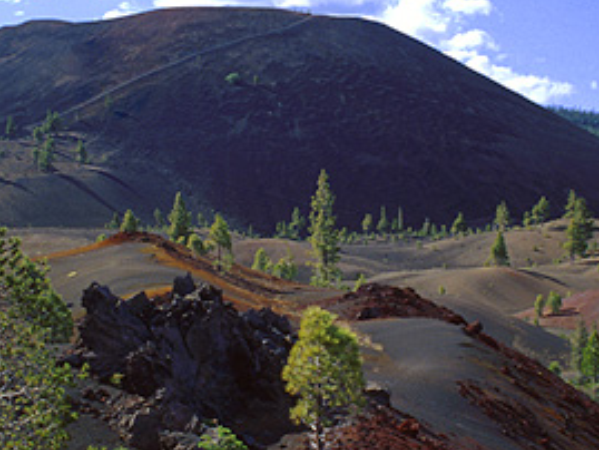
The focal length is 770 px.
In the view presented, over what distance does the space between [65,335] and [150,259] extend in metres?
21.9

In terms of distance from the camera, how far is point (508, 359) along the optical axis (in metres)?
37.4

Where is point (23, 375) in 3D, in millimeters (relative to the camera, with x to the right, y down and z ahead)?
(-5336, 2914, 14866)

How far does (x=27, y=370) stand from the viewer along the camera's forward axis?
14.9m

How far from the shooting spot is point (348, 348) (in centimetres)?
1898

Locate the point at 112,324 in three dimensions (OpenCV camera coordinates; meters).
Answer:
(-6.81, 3.62, 27.98)

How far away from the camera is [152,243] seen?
193 ft

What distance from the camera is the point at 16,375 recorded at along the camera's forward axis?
14858 mm

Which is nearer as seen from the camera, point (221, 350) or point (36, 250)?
point (221, 350)

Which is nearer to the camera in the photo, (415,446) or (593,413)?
(415,446)

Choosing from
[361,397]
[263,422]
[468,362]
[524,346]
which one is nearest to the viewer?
[361,397]

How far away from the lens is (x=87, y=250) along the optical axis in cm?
5753

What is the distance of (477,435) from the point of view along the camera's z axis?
25.7m

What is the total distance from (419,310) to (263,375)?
19348mm

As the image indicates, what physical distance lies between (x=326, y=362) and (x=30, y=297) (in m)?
7.26

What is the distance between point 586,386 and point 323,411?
4256 centimetres

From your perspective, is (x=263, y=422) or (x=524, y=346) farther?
(x=524, y=346)

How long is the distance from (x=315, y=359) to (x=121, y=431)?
8.25m

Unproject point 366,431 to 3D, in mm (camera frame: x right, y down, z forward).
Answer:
(1877, 5811, 21725)

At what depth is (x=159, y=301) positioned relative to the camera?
3082cm

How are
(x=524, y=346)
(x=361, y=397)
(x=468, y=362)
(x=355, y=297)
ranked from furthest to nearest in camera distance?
1. (x=524, y=346)
2. (x=355, y=297)
3. (x=468, y=362)
4. (x=361, y=397)

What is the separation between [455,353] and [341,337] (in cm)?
1723

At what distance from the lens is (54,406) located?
15121mm
